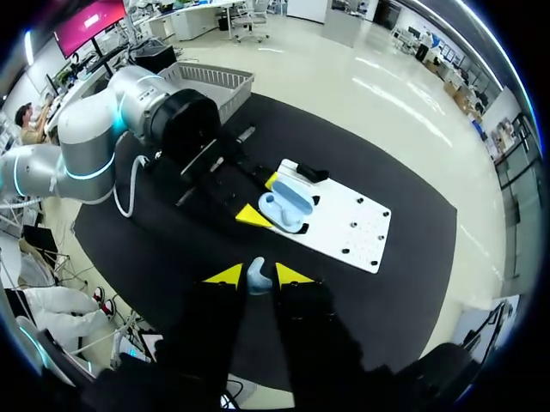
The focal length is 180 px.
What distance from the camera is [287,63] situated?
5.830 ft

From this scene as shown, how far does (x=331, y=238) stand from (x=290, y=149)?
22.0 cm

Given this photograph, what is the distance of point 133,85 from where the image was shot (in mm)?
166

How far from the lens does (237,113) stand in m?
0.451

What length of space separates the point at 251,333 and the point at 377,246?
321 millimetres

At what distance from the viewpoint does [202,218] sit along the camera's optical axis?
35.4 cm

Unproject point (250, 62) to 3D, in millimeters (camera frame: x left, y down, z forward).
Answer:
(177, -1721, 1771)

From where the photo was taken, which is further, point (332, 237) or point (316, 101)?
point (316, 101)

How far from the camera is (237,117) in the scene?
0.447 metres

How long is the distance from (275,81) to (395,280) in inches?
77.51

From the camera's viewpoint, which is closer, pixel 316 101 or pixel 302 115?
pixel 302 115

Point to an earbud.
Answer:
[256,276]

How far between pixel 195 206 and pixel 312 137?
322 mm

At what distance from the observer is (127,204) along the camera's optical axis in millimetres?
358

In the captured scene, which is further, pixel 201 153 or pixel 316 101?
pixel 316 101

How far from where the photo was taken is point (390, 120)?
151.3 cm

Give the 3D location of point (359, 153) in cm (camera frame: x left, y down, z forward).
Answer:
(-24.9, -12.5, 42.1)

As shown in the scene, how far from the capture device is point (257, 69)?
1708mm
